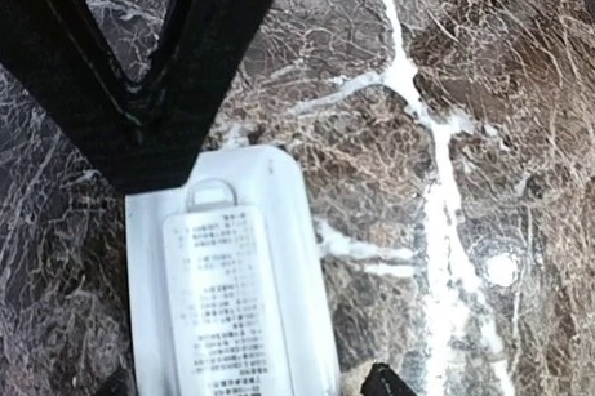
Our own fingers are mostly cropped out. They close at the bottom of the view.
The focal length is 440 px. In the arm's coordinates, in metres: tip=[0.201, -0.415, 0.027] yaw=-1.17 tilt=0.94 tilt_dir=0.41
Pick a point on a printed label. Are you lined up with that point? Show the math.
Printed label: pixel (217, 314)
Where the gripper would land, going straight down: (252, 389)
Gap right in the picture: about -0.008 m
Gap up in the picture: about 0.017 m
Picture right, in the arm's axes = (cos(yaw), sin(yaw)) = (cos(-1.17), sin(-1.17)) = (0.390, -0.921)
Picture up, in the arm's axes = (-sin(yaw), cos(yaw)) = (0.921, 0.390)
Move = gap right * picture right + gap up * picture up = -0.008 * (0.390, -0.921) + 0.017 * (0.921, 0.390) = (0.013, 0.014) m
New position = tip + move = (0.201, -0.415) + (0.013, 0.014) = (0.214, -0.401) m
Length of the move = sqrt(0.013^2 + 0.014^2) = 0.019 m
Lined up (within 0.02 m)? 0.019 < 0.02, so yes
